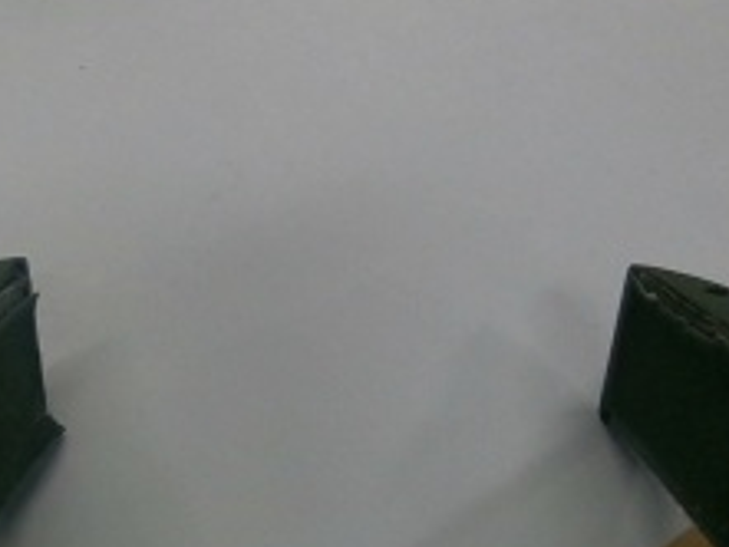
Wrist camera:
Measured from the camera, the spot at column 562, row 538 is 9.6 cm away.
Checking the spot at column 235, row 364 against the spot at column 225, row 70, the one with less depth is the spot at column 235, row 364.
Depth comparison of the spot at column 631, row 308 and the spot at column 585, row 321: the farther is the spot at column 585, row 321.
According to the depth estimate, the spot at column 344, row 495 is 9.6 cm from the camera.
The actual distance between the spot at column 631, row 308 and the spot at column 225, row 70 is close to 9.3 cm.
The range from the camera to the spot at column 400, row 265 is 12.1 cm.
